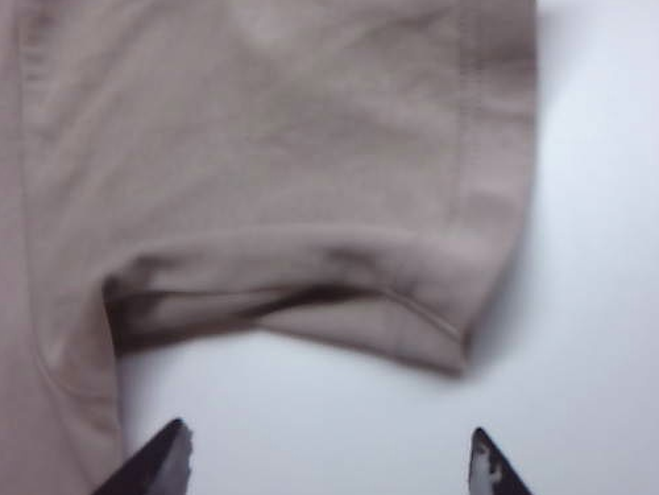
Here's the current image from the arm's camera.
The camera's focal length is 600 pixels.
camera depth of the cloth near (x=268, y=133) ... 232 mm
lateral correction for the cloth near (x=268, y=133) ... left
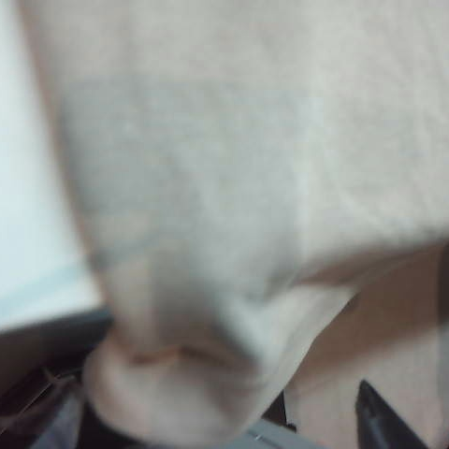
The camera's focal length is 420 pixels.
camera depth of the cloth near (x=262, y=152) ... 110 mm
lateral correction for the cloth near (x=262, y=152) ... right
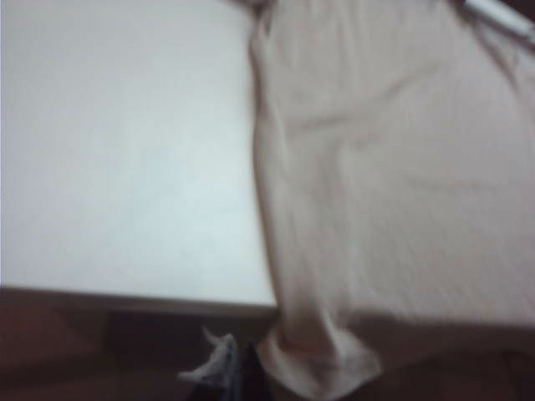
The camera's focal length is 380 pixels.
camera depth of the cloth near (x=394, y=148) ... 353 mm
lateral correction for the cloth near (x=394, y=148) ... right
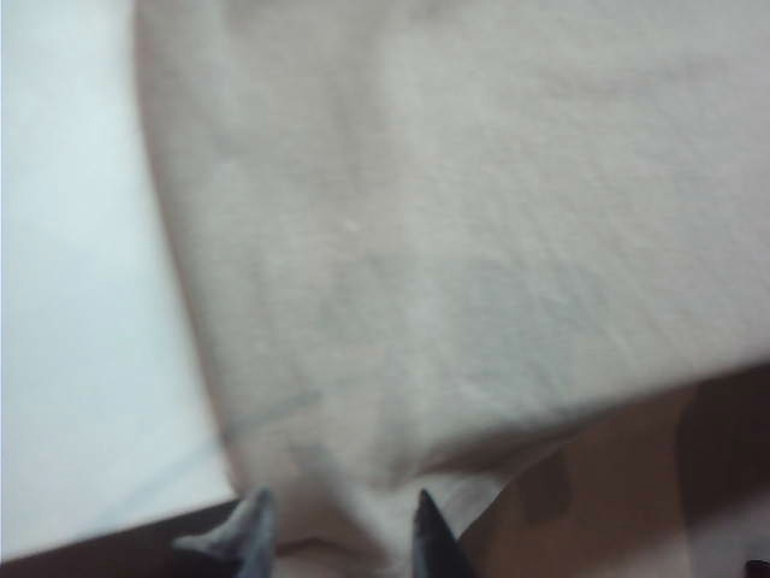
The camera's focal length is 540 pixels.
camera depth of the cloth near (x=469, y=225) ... 184 mm
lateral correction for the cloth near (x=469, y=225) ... right
